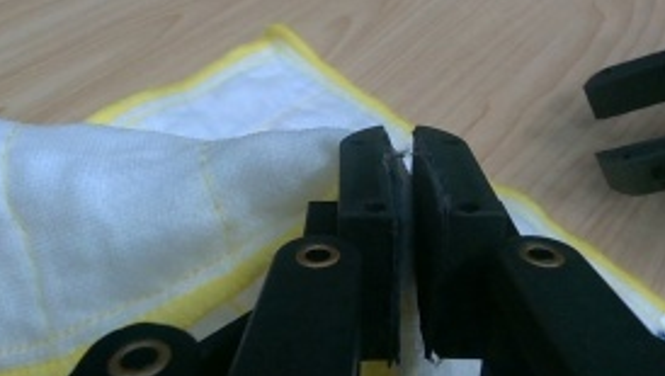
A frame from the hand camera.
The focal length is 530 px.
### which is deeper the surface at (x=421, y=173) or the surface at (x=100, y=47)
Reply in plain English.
Looking at the surface at (x=421, y=173) and the surface at (x=100, y=47), the one further back is the surface at (x=100, y=47).

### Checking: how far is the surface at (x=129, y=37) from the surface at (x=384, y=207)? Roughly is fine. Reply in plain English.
Going straight from the surface at (x=129, y=37) to the surface at (x=384, y=207) covers 23 centimetres.

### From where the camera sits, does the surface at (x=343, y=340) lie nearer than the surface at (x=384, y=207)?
Yes

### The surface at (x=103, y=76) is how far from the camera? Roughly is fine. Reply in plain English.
The surface at (x=103, y=76) sits 25 centimetres from the camera.

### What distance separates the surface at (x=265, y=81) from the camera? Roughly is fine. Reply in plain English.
The surface at (x=265, y=81) appears at a camera distance of 25 centimetres.

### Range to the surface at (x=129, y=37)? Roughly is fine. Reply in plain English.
The distance between the lens and the surface at (x=129, y=37) is 27 centimetres.

